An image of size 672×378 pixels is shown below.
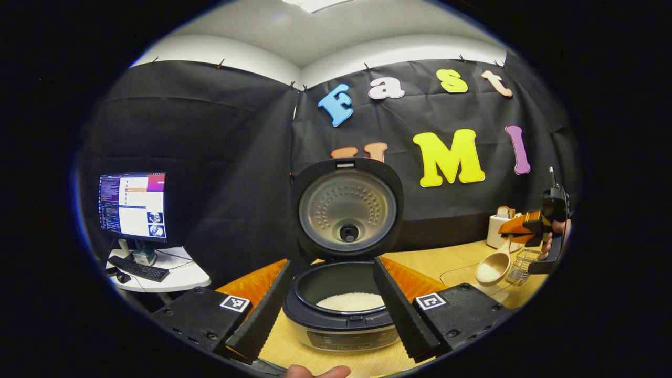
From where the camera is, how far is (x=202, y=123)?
1.911ft

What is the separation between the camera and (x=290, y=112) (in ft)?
3.583

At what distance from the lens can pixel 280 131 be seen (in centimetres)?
101.7

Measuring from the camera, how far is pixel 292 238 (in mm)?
992

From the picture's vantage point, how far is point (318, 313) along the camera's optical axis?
16.0cm

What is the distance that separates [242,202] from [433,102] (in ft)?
3.929

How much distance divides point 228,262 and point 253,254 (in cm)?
16.6

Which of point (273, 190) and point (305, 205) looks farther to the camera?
point (273, 190)

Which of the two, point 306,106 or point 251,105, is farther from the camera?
point 306,106

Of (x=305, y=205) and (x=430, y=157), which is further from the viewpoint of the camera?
(x=430, y=157)

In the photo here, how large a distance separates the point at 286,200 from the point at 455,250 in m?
0.991

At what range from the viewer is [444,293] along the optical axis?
6.1 centimetres

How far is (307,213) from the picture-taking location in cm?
33.4

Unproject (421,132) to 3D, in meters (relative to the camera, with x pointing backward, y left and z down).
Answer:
(-0.689, -0.426, -0.329)

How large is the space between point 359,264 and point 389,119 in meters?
0.821

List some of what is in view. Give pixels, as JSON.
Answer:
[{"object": "wooden spoon", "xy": [493, 268]}, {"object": "wire holder", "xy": [523, 265]}, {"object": "rice cooker", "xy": [344, 325]}, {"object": "monitor", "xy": [134, 205]}, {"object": "toaster", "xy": [499, 226]}]

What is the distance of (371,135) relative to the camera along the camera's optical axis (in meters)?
0.856

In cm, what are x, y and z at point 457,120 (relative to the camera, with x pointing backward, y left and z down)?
(-58.3, -60.1, -39.9)
